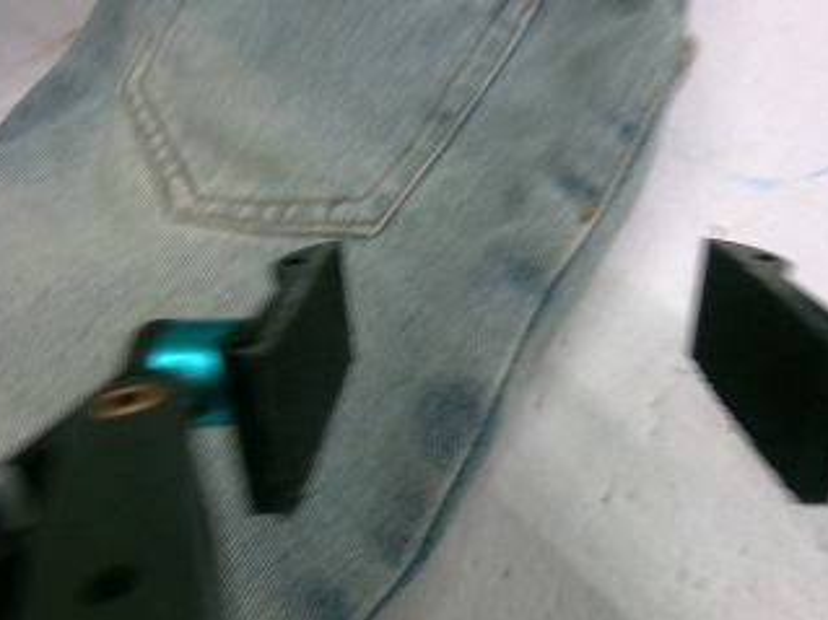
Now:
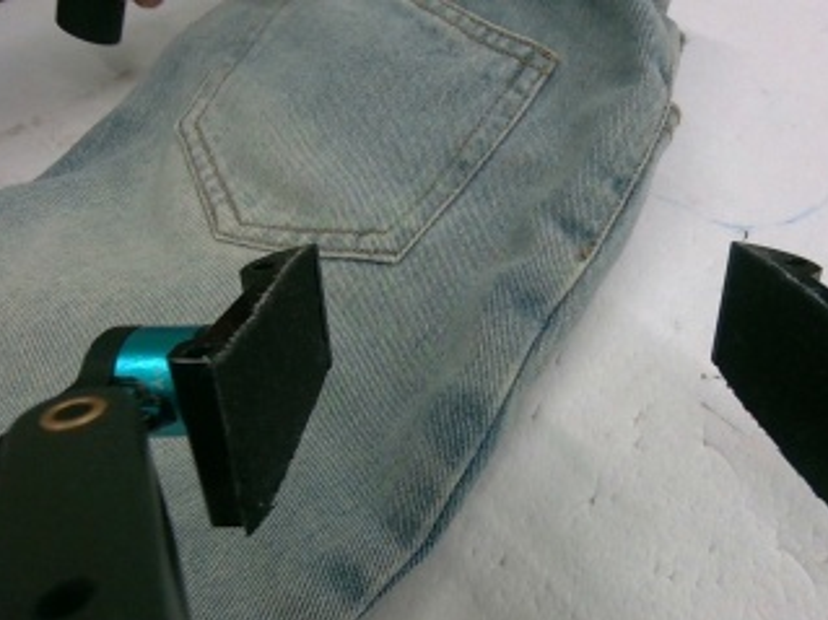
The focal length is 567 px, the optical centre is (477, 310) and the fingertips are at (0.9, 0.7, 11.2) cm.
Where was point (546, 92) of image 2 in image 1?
[536, 24]
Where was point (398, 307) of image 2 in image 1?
[379, 285]
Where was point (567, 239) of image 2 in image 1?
[567, 199]
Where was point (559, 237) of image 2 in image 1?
[558, 196]
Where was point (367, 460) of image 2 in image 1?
[349, 462]
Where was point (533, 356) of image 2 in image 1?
[531, 337]
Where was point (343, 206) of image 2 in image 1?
[310, 172]
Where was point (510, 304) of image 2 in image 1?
[502, 277]
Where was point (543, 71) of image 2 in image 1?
[532, 0]
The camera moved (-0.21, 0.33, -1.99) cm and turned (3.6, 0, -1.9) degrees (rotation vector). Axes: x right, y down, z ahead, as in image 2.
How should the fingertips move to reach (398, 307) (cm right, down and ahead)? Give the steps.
Match in image 1: (379, 285)
Lens distortion: small
Without the rotation = (379, 285) rotated by (-3.6, 0, 1.9) degrees = (379, 317)
Shift in x = 379 - 398 = -19 px
Pixels from centre = 379 - 477 = -98 px
Depth = (focal length · move right - pixels from centre · move ahead) / shift = (567 · (-0.21) - (-98) · (-1.99)) / (-19) = (-119.07 - 195.02) / (-19) = -314.09 / (-19) = 16.5 cm
Right of the camera = (x - centre x) · depth / focal length = (398 - 477) · 16.5 / 567 = -2.3 cm
Down from the camera = (y - centre y) · depth / focal length = (307 - 310) · 16.5 / 567 = -0.1 cm
From the fingertips = (right, down, depth) - fingertips = (-2.3, -0.1, 16.5) - (0.9, 0.7, 11.2) = (-3.2, -0.8, 5.3) cm
If I closed now, would that point be between the fingertips? no
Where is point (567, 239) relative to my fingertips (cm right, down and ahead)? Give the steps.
Match in image 1: (567, 199)
Lens distortion: small
Without the rotation = (567, 199) rotated by (-3.6, 0, 1.9) degrees = (569, 239)
Shift in x = 569 - 567 = 2 px, too small to triangulate
Depth ≈ 15.4 cm
Right of the camera = (x - centre x) · depth / focal length = (567 - 477) · 15.4 / 567 = 2.4 cm
Down from the camera = (y - centre y) · depth / focal length = (239 - 310) · 15.4 / 567 = -1.9 cm
From the fingertips = (right, down, depth) - fingertips = (2.4, -1.9, 15.4) - (0.9, 0.7, 11.2) = (1.5, -2.6, 4.2) cm
If I closed now, would that point be between the fingertips? no
